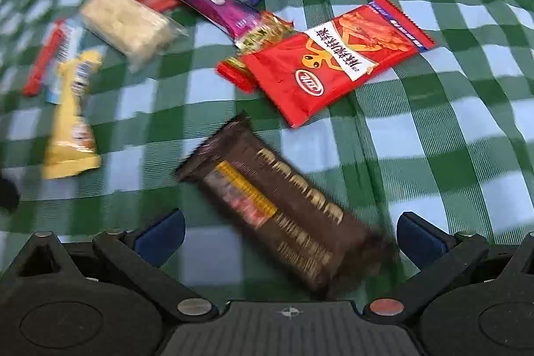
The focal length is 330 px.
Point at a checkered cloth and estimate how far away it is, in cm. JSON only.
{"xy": [491, 114], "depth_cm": 19.6}
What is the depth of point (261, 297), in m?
0.150
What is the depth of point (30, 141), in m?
0.203
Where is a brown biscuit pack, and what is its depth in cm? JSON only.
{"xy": [277, 201], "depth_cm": 16.4}
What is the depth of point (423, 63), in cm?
22.2
